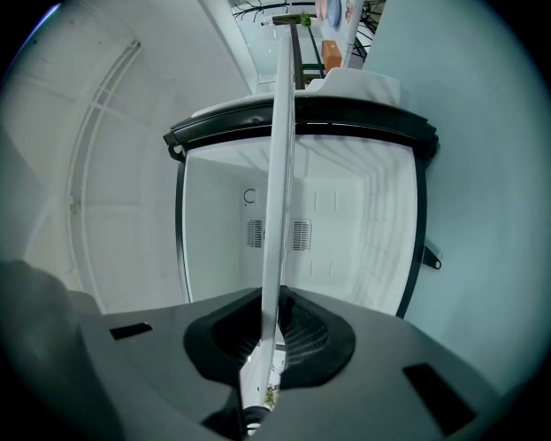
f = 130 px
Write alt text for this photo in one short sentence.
Fisheye view of a gripper facing an empty white compartment with dark edges.
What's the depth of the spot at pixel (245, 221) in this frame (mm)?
404
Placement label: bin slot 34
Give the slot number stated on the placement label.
Slot 34
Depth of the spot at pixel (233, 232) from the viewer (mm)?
373
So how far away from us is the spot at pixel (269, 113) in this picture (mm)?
151
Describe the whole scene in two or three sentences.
A fisheye view looks into an empty white compartment with dark edges, which resembles the inside of a refrigerator or freezer, with slotted vents on its back wall. A grey gripper with black parts fills the bottom of the view, and a long pale strip runs vertically through the middle. Pale surfaces lie on both sides, and a few colourful items are visible in the background at the top.
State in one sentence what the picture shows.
The picture shows a grey and black gripper in front of an open, empty white compartment that has vents in its back wall.
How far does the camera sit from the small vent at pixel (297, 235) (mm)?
381
